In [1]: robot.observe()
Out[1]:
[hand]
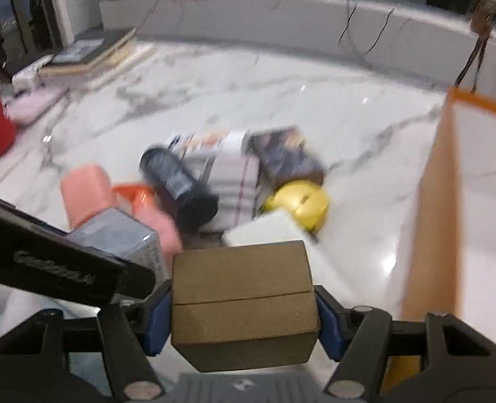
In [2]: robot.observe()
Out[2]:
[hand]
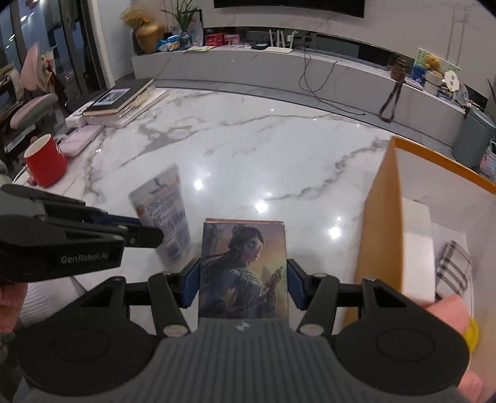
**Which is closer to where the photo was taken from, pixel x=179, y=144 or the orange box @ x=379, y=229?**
The orange box @ x=379, y=229 is closer.

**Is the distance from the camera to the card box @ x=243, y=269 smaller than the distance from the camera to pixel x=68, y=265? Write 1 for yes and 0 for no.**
0

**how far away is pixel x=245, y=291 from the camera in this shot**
Roughly 13.2 centimeters from the viewpoint.

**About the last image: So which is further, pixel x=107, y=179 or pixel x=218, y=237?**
Pixel x=107, y=179 is more distant.

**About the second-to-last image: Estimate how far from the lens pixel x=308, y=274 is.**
Close to 12.6 centimeters.

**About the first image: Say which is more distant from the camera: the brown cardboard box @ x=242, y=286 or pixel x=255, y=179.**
Looks like pixel x=255, y=179.

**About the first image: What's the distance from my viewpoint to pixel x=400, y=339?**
Looks like 8.1 centimeters.

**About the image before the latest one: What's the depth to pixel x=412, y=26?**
It's roughly 138.1 centimeters from the lens.

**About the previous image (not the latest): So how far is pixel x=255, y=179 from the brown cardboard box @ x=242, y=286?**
Roughly 23.0 centimeters in a straight line.

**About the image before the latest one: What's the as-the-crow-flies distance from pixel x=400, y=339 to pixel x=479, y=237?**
Best guess: 28.9 centimeters.

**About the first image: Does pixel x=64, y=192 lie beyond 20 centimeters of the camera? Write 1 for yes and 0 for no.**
1

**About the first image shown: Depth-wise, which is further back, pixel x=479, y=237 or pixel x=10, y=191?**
Pixel x=10, y=191 is more distant.

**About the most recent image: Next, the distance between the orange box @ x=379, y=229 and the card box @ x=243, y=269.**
About 15.2 centimeters apart.

